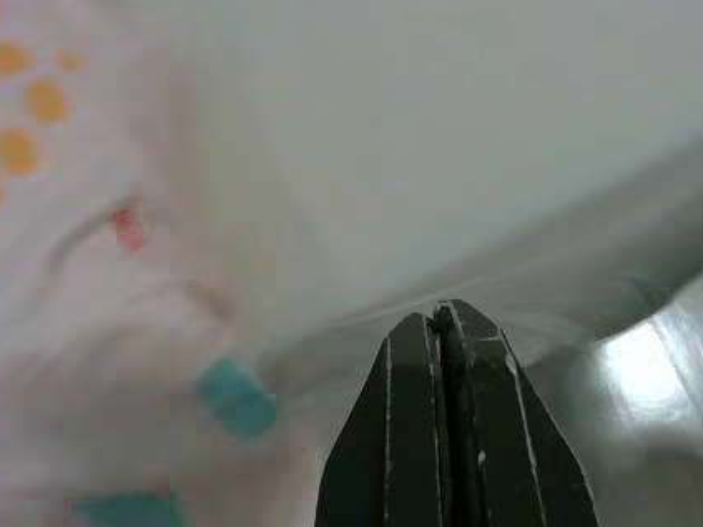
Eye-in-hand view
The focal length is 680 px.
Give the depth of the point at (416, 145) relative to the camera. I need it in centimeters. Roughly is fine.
about 29 cm

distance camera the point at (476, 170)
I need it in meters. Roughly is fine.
about 0.28 m

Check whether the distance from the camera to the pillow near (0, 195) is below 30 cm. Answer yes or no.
yes

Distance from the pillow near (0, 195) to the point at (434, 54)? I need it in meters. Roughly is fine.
about 0.18 m

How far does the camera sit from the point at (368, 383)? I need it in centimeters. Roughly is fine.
about 9 cm

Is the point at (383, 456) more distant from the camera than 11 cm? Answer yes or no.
no

